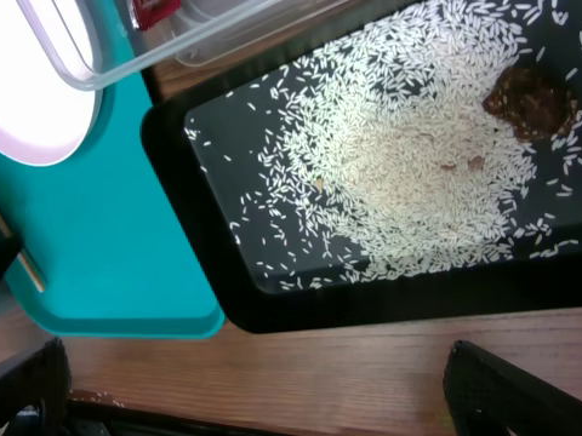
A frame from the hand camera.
<question>How far do the fingertips need to slide left or right to match up with the white plate located at (28, 113) (centimetres)?</question>
<answer>left by 20.7 centimetres</answer>
